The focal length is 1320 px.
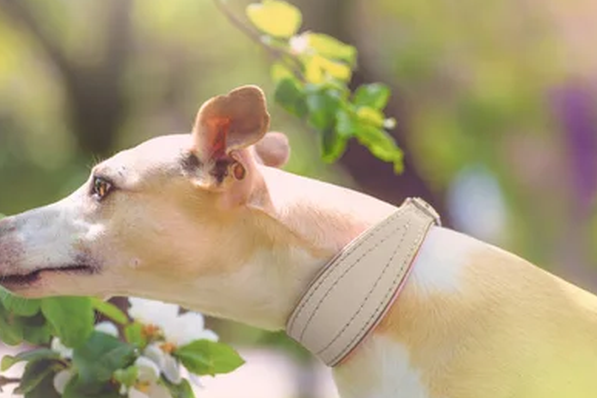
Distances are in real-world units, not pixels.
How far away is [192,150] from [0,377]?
27.8 inches

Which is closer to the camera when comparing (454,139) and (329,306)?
(329,306)

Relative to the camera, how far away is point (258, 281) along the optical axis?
2625mm

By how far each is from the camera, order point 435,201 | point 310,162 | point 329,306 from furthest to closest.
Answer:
point 435,201, point 310,162, point 329,306

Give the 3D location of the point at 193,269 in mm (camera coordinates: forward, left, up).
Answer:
(2641, 211, -141)

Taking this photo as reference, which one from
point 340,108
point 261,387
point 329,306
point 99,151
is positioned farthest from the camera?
point 261,387

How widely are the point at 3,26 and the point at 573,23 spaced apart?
14.9 feet

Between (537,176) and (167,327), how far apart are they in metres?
11.8

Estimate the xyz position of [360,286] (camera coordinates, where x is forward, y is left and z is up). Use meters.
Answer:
(2.52, -0.12, -0.17)

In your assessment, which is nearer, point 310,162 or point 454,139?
point 310,162

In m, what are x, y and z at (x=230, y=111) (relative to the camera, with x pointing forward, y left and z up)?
(2.55, 0.13, 0.17)

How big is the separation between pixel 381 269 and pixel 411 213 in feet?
0.45

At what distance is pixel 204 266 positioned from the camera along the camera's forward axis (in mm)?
2640

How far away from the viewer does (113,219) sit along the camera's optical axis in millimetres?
2672

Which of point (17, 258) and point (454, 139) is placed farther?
point (454, 139)

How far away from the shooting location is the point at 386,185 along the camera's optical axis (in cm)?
1064

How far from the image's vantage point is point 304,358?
41.2ft

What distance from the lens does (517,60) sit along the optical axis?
10712mm

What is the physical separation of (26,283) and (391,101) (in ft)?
26.7

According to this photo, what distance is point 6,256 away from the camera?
2647mm

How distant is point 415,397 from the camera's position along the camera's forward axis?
2.50 metres

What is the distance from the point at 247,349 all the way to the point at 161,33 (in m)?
11.2

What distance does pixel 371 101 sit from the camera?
130 inches
